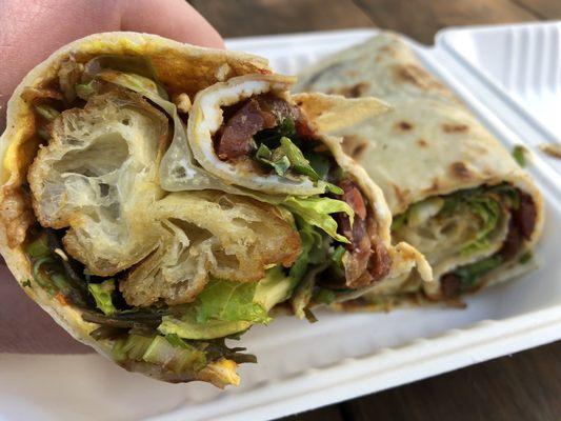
The camera's distance to the wrap sandwich half located at [433, 174] is greater than its distance to the surface at [498, 343] by 4 cm.
The surface at [183, 109] appears at a camera distance of 23 cm.
Looking through the camera, the surface at [474, 138] is about 32 cm away.
From the lens, the surface at [174, 246] is about 23 cm away.
A string stretched from the surface at [183, 109] to the wrap sandwich half located at [433, 174] would measure 11 cm.
